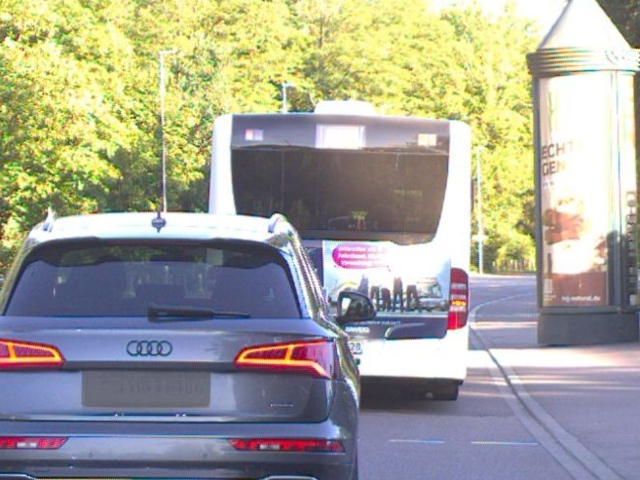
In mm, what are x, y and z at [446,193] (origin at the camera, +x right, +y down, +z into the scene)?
(1187, -434, 31271)

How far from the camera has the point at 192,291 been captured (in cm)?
1441

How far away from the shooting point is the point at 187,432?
1410 cm

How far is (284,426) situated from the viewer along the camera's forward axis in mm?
14168

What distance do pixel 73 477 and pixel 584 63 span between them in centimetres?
3600

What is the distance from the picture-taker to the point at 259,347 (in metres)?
14.3

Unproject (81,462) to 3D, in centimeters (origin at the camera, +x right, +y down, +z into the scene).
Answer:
(-101, 94, 1410)

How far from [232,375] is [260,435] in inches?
11.4

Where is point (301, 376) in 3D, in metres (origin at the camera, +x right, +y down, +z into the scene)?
(-0.08, 0.58, 14.25)

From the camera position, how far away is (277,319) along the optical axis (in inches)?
561

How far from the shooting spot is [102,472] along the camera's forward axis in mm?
14124

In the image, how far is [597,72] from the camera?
163 ft

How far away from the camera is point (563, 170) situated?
164 feet

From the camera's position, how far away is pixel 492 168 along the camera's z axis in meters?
31.3
